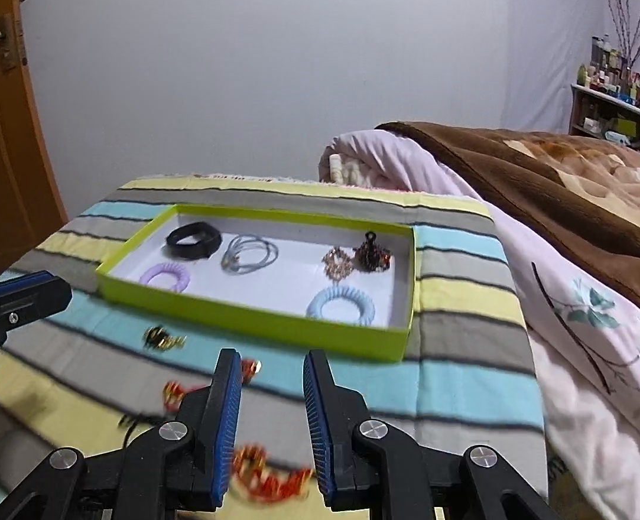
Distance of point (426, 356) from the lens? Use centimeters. 25.9
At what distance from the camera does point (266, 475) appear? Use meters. 0.184
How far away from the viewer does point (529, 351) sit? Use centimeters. 26.0
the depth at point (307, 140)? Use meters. 1.431
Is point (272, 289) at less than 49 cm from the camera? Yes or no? Yes
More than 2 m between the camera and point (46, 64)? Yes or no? No
